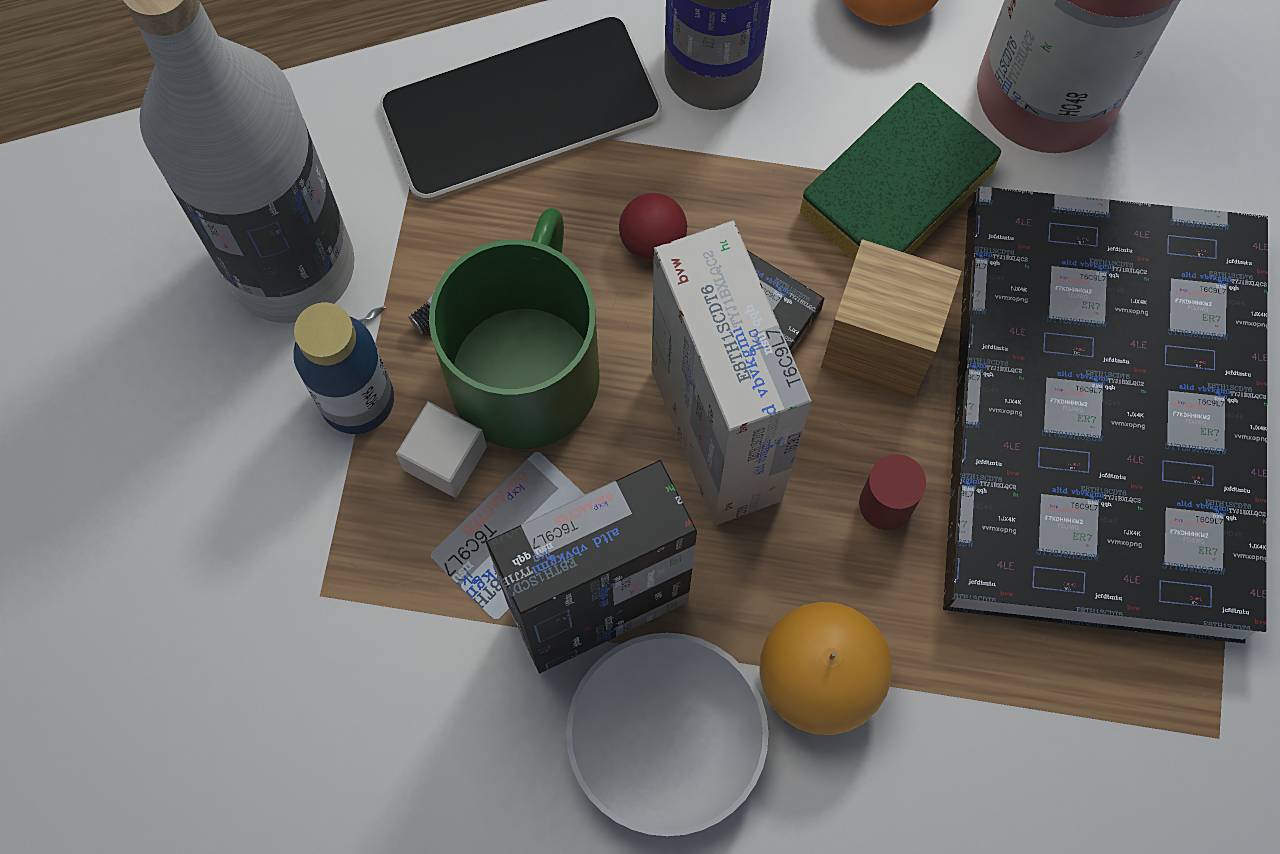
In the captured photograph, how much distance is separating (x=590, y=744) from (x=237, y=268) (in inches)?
12.59

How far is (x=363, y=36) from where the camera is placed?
2.11 m

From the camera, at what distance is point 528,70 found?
105.8 centimetres

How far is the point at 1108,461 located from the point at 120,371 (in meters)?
0.56

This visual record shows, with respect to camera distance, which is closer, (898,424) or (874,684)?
(874,684)

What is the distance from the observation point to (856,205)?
3.306 feet

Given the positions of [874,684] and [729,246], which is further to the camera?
[874,684]

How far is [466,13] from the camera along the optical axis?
2116 millimetres

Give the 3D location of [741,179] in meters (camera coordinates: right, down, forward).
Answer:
(0.061, -0.149, 1.044)

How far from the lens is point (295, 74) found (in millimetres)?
1066

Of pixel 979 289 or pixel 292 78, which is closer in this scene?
pixel 979 289

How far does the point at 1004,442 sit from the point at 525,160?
32.7 centimetres

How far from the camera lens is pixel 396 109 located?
3.443ft

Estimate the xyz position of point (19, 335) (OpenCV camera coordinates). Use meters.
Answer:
(-0.362, -0.053, 1.014)

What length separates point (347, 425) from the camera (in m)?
0.98

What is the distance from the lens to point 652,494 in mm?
817

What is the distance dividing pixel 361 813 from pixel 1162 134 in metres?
0.62

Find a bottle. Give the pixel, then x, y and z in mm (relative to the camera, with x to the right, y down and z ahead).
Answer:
(241, 163), at (-191, -126, 835)

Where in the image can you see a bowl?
(667, 734)
